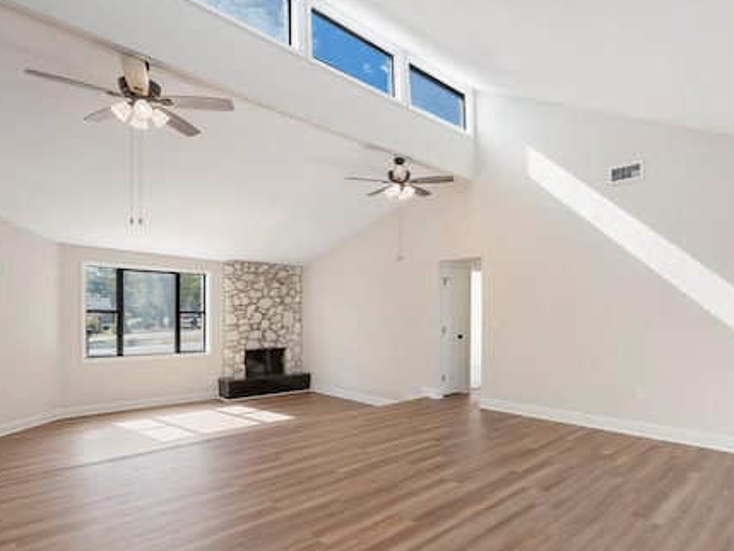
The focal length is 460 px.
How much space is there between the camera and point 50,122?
454 centimetres

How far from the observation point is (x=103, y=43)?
3615 mm

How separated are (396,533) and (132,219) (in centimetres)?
571

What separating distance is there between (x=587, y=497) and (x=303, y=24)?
4951 mm

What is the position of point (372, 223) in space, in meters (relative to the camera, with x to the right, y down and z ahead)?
(0.14, -0.90, 8.33)

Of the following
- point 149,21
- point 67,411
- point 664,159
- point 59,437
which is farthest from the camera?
point 67,411

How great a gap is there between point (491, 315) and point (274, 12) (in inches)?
171

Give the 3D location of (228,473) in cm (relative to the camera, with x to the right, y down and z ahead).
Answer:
(-116, 170, 387)

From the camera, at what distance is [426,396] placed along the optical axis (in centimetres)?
721

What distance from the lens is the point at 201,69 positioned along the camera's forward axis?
4034 millimetres

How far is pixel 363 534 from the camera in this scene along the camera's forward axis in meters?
2.73

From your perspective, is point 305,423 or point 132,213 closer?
point 305,423

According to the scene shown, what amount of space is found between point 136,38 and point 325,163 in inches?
113

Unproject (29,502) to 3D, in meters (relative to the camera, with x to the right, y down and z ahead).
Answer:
(-2.42, 1.66, 3.39)

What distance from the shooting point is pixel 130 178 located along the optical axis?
5719 millimetres

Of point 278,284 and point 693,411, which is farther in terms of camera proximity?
point 278,284

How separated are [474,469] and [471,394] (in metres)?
3.62

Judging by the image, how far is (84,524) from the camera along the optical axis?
300 centimetres

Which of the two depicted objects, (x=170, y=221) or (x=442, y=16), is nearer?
(x=442, y=16)

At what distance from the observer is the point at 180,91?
14.8 feet

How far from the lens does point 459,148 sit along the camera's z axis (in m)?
6.42

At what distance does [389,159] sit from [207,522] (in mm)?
4824

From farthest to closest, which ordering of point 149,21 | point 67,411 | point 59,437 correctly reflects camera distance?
point 67,411 > point 59,437 > point 149,21
